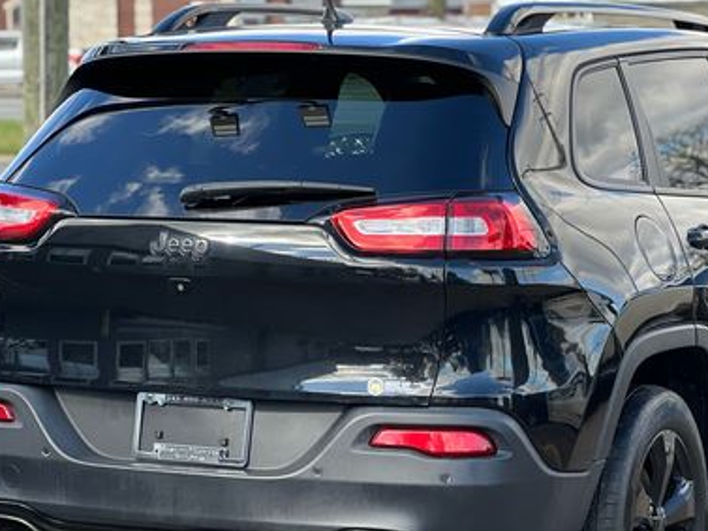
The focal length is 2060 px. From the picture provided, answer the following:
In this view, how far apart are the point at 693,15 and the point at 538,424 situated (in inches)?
92.1

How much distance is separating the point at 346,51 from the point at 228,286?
65cm

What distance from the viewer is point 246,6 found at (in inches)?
237

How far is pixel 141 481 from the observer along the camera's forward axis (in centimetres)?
497

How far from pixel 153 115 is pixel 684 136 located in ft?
5.35

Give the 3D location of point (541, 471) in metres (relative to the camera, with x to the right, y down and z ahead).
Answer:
(0.44, 0.49, 4.84)

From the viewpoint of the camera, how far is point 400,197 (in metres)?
4.81

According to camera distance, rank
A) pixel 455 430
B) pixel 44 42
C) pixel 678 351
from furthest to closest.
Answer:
1. pixel 44 42
2. pixel 678 351
3. pixel 455 430

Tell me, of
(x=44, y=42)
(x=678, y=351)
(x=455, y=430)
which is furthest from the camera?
(x=44, y=42)

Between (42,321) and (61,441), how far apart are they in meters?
0.31

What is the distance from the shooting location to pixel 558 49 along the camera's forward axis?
211 inches

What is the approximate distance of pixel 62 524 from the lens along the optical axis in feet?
16.8

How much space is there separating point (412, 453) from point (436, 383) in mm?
170

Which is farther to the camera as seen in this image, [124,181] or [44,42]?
[44,42]

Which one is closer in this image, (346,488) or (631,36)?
(346,488)

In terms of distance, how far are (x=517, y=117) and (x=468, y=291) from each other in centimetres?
51

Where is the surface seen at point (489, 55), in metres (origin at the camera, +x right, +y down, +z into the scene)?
(0.33, -0.52, 5.09)

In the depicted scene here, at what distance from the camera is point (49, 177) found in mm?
5238

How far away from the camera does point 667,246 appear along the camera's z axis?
18.0 ft

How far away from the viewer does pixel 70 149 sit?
207 inches

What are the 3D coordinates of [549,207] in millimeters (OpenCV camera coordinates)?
(471, -141, 4957)

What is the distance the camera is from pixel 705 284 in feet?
18.6

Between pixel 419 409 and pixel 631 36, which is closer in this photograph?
pixel 419 409
